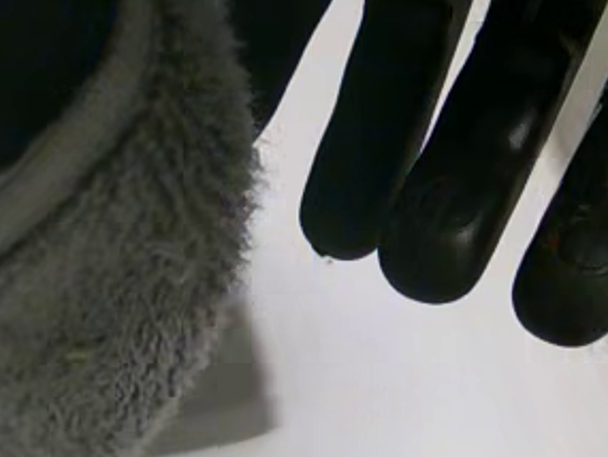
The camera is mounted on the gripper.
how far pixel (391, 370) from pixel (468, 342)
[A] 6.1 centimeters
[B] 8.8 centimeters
B
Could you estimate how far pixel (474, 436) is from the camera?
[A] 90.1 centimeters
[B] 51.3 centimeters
B
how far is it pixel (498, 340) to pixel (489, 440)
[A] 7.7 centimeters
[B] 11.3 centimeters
A
